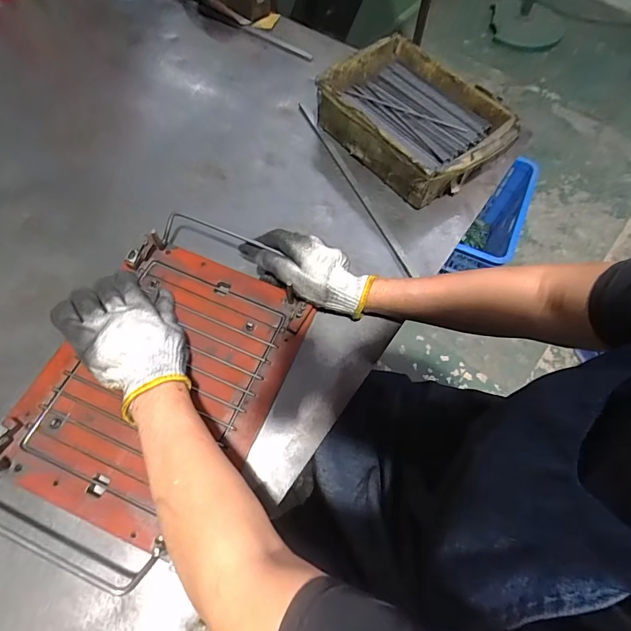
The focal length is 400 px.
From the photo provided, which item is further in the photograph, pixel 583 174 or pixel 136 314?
pixel 583 174

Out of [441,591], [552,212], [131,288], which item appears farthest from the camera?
[552,212]

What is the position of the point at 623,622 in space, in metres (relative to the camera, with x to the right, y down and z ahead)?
(0.123, 0.122, 0.159)

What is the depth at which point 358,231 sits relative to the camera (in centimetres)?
54.5

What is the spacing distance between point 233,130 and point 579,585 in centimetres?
65.0

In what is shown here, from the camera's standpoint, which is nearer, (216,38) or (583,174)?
(216,38)

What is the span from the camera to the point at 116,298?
0.440 m

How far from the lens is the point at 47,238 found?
514mm

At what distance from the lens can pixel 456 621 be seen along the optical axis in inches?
8.80

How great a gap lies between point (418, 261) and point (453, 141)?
178 mm

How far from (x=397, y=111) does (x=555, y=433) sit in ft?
1.614

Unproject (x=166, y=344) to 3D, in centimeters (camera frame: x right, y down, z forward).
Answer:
(-15.0, 2.9, 40.2)

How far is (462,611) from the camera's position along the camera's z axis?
8.84 inches

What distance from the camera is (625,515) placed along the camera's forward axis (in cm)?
18.8

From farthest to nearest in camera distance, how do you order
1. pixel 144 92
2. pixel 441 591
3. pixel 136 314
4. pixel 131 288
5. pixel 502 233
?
1. pixel 502 233
2. pixel 144 92
3. pixel 131 288
4. pixel 136 314
5. pixel 441 591

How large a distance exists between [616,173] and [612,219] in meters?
0.243

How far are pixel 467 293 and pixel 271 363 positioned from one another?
0.227 metres

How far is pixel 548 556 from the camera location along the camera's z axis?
0.652 feet

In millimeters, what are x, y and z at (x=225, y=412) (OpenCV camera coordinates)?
(-97, 105, 428)

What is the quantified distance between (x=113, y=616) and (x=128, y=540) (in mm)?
63

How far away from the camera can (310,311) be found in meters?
0.465

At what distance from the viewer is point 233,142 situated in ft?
1.988

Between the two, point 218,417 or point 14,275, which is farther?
point 14,275
